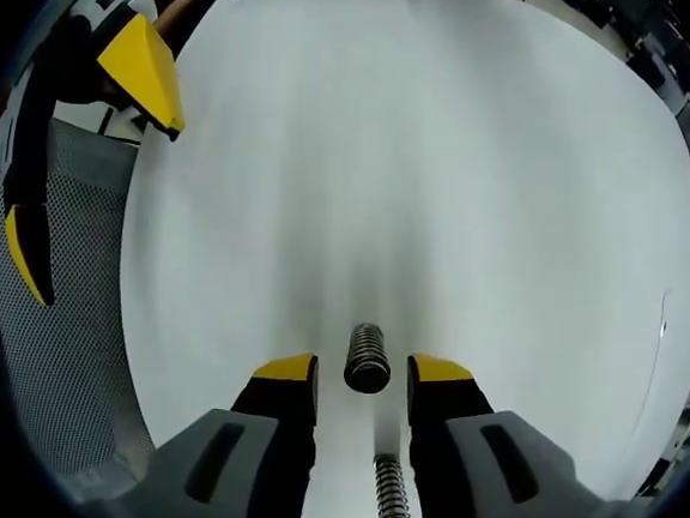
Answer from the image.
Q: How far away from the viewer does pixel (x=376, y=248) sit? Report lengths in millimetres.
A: approximately 131 millimetres
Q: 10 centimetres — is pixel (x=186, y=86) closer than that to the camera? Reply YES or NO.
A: NO
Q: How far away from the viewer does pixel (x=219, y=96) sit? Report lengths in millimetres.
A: approximately 148 millimetres
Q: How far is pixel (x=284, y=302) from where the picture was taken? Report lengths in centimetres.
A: approximately 13 centimetres
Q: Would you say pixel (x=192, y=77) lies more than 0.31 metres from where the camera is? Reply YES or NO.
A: NO
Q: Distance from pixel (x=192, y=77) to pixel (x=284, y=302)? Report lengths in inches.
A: approximately 8 inches
